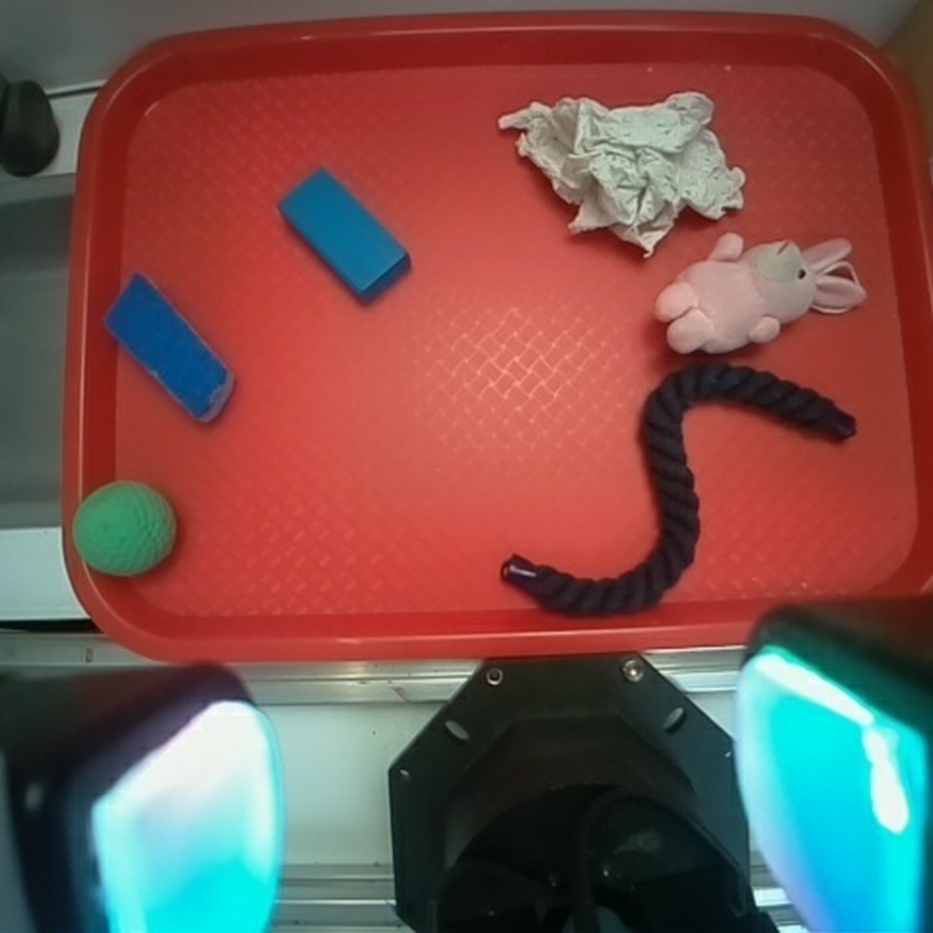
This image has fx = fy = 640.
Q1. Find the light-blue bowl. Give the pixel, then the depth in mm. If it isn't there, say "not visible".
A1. not visible

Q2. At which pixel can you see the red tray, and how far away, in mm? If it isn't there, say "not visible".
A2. (508, 626), 280 mm

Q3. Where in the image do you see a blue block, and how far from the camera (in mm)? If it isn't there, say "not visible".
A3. (345, 234), 289 mm

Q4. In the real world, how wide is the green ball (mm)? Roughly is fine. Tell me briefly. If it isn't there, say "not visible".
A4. Around 42 mm across.

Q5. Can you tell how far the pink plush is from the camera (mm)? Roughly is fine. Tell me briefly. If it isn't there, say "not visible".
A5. The depth is 270 mm.

